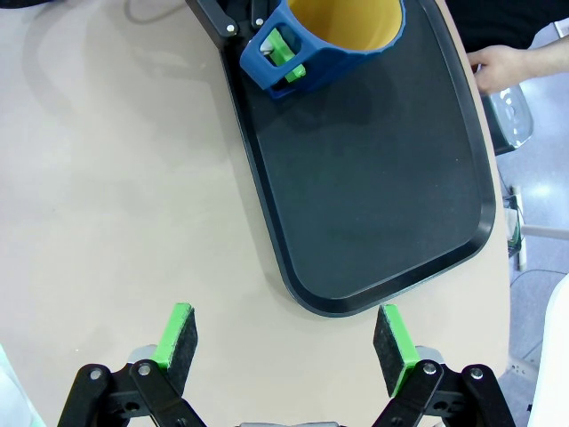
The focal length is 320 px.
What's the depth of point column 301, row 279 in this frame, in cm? Around 28.0 cm.
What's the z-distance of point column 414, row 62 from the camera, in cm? Around 29.8 cm.
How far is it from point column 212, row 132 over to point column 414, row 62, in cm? Around 22.7 cm.
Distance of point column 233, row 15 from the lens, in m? Around 0.172 m.
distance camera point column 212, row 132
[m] Around 0.257 m.
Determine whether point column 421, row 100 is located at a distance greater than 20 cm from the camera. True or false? True.
